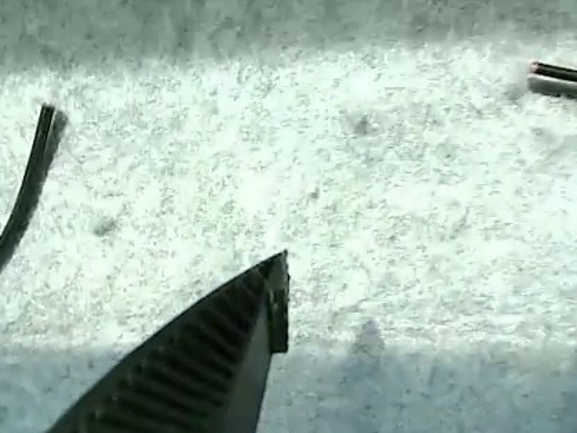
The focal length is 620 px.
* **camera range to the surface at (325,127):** 18.3 centimetres.
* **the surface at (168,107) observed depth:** 18.9 centimetres.
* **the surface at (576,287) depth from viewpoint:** 17.8 centimetres.
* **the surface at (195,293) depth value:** 19.4 centimetres.
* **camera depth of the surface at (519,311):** 18.1 centimetres.
